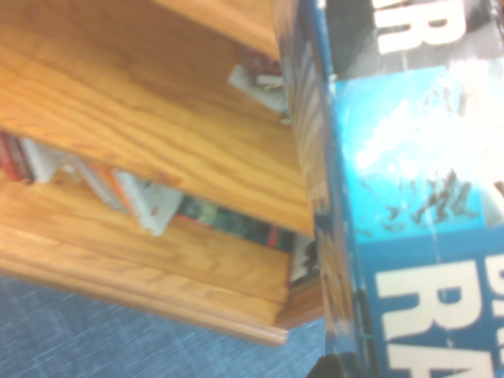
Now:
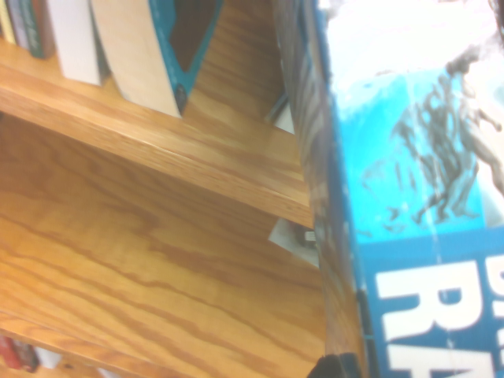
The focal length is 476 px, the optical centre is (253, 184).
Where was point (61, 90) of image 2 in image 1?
out of view
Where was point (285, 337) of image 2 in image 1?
[241, 152]
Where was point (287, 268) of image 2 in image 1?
[243, 103]
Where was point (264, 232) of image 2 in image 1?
[224, 75]
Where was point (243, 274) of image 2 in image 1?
[208, 105]
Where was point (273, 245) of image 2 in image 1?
[231, 86]
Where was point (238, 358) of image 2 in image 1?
[206, 164]
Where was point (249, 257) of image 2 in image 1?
[212, 92]
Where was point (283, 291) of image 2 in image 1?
[240, 120]
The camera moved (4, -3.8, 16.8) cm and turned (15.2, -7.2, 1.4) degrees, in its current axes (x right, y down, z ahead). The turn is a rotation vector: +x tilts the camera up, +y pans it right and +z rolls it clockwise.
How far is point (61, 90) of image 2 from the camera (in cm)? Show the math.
Match in image 1: out of view, so can't triangulate
Depth ~ 28.5 cm
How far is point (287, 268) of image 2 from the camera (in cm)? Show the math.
Match in image 1: (243, 103)
Lens distortion: small
With the camera's turn undone = (243, 103) rotated by (-15.2, 7.2, -1.4) degrees = (303, 230)
Disparity in y = 230 - 268 = -38 px
Pixels from centre = 230 - 184 = 46 px
Depth = (focal length * move down - pixels from centre * move ahead) / disparity = (476 * (-3.8) - 46 * 16.8) / (-38) = (-1808.8 - 772.8) / (-38) = -2581.6 / (-38) = 67.9 cm
